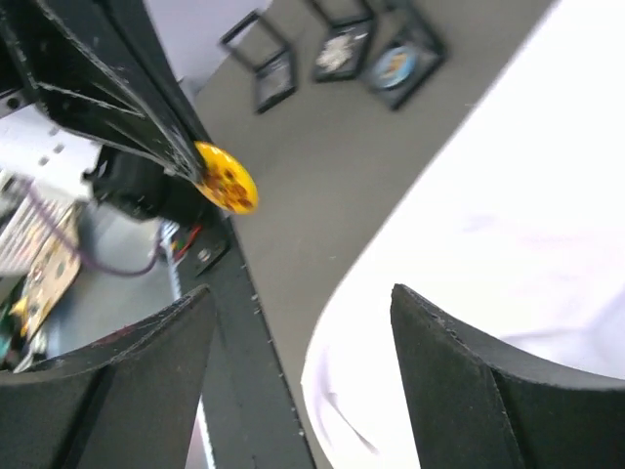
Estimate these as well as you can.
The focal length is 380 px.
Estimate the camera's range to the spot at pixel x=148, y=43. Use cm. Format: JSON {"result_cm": 15.9}
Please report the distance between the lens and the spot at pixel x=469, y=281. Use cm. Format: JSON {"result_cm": 26.8}
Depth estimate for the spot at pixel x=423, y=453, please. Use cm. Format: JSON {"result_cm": 10.9}
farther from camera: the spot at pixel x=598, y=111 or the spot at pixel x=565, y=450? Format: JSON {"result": "spot at pixel x=598, y=111"}
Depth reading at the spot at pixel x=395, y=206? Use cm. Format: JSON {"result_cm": 35.0}
